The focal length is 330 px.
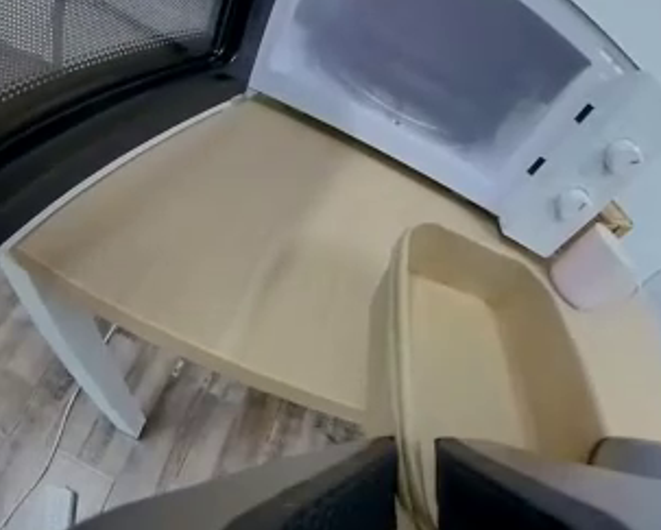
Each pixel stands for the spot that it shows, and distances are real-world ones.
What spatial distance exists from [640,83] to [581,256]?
20.5 cm

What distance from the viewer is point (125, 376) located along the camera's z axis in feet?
2.566

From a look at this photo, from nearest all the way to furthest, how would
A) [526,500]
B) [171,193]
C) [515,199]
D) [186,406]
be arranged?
1. [526,500]
2. [171,193]
3. [515,199]
4. [186,406]

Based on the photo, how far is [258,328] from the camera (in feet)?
0.617

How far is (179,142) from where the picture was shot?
261mm

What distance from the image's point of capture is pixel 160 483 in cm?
66.0

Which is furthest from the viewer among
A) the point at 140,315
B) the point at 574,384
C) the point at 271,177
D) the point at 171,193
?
the point at 271,177

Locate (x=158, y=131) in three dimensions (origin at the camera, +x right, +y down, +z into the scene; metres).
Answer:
(-0.131, -0.097, 0.234)

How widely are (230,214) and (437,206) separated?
22.4 centimetres

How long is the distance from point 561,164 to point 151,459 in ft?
3.128

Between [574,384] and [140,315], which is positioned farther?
[140,315]

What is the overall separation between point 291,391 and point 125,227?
13.9 centimetres

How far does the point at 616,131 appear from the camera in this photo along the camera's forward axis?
227 mm

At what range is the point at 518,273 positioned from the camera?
16.9 cm

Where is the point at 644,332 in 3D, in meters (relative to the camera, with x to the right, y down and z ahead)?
(0.508, 0.114, 0.378)

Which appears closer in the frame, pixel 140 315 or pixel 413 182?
pixel 140 315

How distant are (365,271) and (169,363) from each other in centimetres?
79.2

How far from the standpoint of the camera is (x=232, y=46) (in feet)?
0.843

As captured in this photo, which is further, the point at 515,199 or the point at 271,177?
the point at 515,199

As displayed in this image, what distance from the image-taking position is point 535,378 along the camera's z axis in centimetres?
14.8

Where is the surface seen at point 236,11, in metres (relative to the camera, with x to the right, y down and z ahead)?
(-0.085, -0.203, 0.236)

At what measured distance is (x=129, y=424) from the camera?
0.627 meters

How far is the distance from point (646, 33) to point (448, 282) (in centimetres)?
114.6
